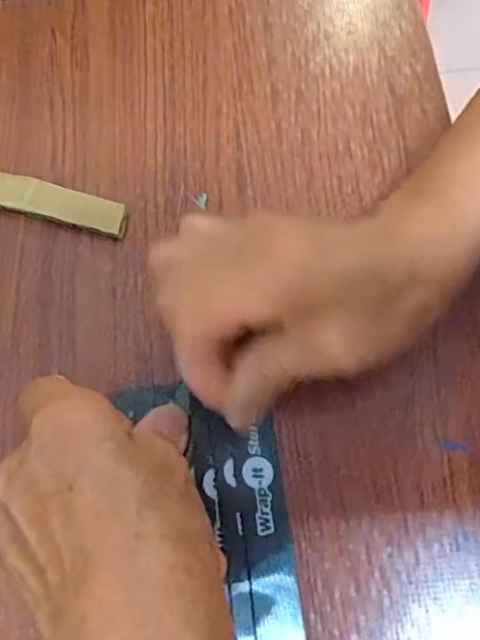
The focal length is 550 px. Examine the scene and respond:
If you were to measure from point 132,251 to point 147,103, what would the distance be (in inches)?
3.74

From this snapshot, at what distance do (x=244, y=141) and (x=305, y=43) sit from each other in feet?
0.253

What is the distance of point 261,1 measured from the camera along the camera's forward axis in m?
0.328

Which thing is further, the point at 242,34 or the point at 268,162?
the point at 242,34

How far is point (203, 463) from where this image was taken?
0.230 meters

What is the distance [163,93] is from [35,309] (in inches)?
5.66

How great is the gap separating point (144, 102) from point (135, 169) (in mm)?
46

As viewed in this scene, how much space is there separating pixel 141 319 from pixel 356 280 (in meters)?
0.110

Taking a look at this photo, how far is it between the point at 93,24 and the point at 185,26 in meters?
0.054

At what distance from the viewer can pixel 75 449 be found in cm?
16.4

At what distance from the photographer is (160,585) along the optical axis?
0.461 ft

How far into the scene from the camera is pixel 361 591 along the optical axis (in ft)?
0.729

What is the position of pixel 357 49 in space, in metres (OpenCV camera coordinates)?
(0.066, -0.152, 0.311)

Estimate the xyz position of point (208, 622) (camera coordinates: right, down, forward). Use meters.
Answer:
(-0.008, 0.076, 0.138)

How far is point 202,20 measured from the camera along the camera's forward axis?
1.069 ft

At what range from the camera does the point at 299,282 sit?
0.187 m

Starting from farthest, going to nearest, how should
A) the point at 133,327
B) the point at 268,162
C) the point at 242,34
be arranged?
the point at 242,34 > the point at 268,162 > the point at 133,327

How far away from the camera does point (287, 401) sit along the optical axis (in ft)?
0.788

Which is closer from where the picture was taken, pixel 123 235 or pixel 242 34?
pixel 123 235

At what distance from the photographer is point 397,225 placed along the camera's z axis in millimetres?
216

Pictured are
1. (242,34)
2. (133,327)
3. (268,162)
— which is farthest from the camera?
(242,34)

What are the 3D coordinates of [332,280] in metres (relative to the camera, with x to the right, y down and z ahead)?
(0.031, -0.013, 0.189)

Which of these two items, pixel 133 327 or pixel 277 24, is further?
pixel 277 24
